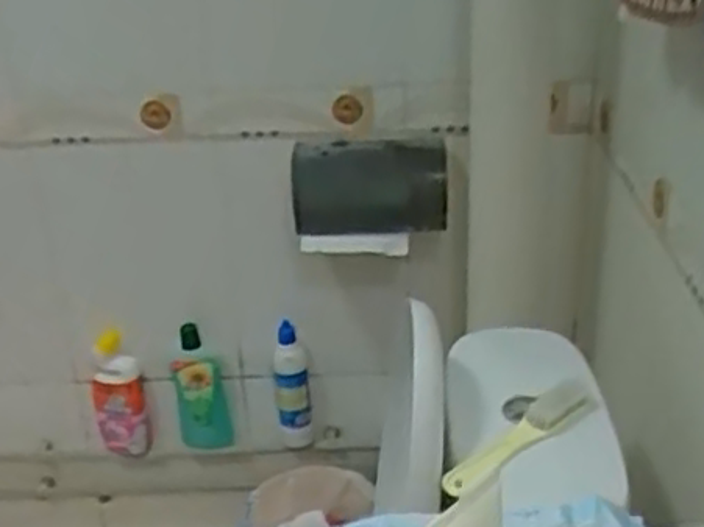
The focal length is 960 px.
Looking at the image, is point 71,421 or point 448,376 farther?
point 71,421

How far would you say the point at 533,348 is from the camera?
1.09 m

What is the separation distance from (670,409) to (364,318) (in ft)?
1.65

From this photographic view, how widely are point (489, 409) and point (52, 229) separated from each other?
81.8cm

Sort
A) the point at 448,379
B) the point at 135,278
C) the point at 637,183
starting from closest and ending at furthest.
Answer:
the point at 448,379 → the point at 637,183 → the point at 135,278

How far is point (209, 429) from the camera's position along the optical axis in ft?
5.47

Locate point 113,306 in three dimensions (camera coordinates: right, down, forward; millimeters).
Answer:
(-394, 71, 1600)

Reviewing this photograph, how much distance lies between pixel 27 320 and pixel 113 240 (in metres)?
0.21

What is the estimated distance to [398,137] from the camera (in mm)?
1397

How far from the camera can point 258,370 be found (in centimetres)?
161.4

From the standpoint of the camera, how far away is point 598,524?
0.66 m

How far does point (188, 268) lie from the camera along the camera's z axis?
5.146ft

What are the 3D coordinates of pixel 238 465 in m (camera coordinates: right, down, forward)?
(-0.200, 0.354, 1.695)

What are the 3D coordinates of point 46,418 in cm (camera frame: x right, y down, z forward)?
(-53.6, 27.2, 169.8)

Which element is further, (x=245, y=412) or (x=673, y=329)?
(x=245, y=412)

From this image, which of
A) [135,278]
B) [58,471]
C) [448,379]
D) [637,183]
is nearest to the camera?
[448,379]

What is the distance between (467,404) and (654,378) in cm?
36.4

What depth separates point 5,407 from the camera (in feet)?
5.55

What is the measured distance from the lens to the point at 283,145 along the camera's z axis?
4.572ft

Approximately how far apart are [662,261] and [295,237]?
54.9cm

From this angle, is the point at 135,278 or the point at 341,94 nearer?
the point at 341,94

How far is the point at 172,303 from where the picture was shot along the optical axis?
1.59m

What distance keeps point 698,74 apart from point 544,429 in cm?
38.4
